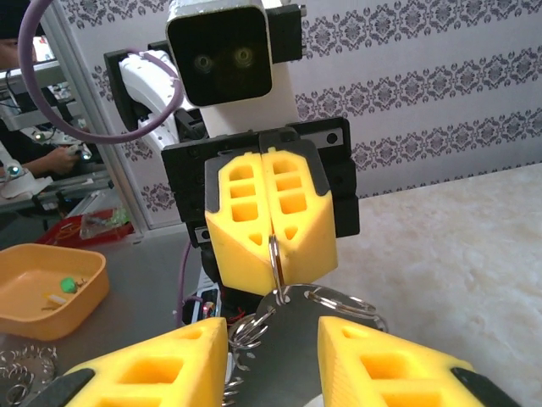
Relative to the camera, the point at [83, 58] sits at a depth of 25.5 in.
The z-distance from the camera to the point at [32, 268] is 26.5 in.
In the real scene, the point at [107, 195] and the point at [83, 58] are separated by 19.8 in, point to point.
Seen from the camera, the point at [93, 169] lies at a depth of 51.2 in.
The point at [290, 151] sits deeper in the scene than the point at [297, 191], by 0.8 in.
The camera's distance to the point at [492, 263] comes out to 19.8 in.
